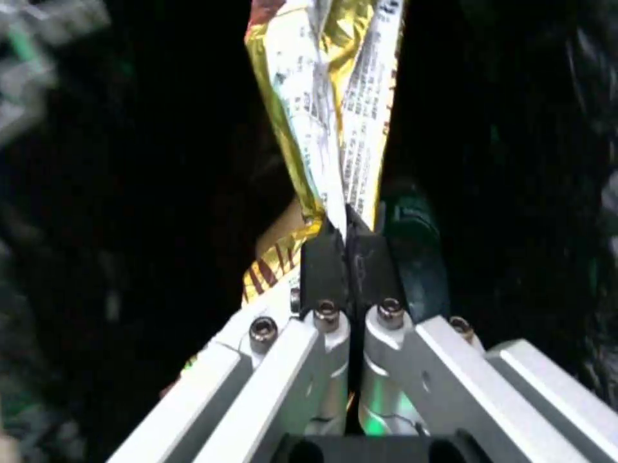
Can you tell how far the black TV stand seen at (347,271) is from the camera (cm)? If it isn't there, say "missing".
missing
how far apart the point at (368,193) and the wrapper seen at (328,96)
In cm, please. If it isn't there, say "missing".
3.7 centimeters
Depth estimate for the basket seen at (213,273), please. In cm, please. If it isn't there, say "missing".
missing
